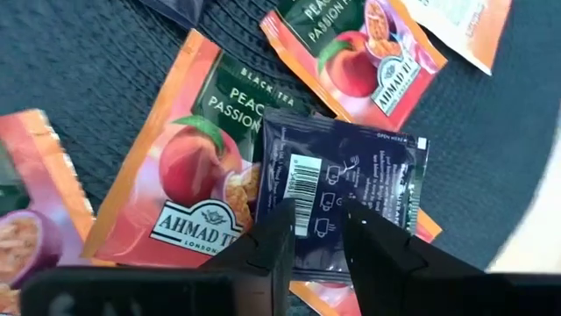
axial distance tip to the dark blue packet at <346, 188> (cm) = 1
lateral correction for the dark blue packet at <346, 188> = right
